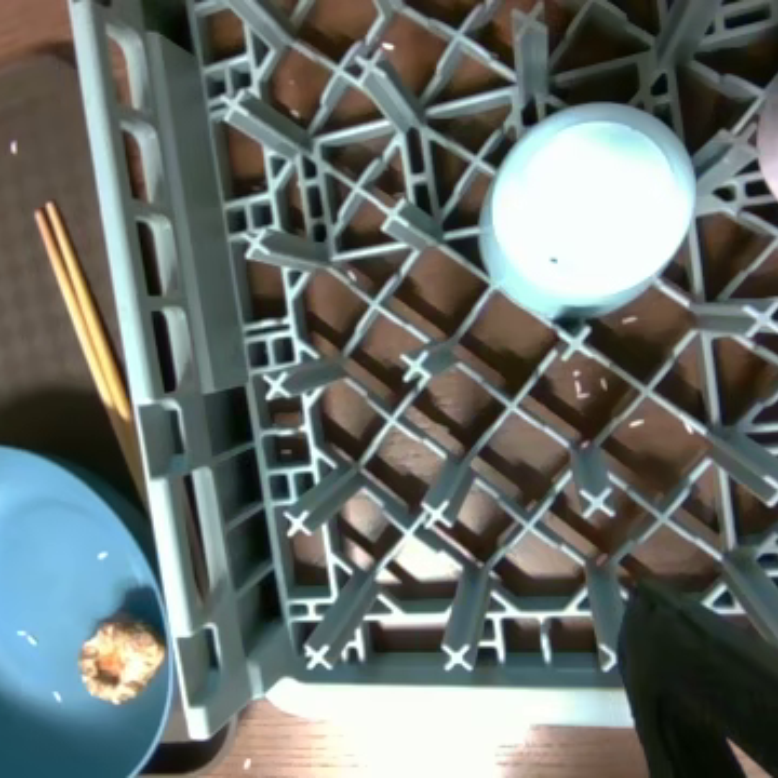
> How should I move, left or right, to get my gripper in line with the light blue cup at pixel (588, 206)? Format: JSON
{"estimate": "right"}
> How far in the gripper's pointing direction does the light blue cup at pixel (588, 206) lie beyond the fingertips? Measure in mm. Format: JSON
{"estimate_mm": 139}
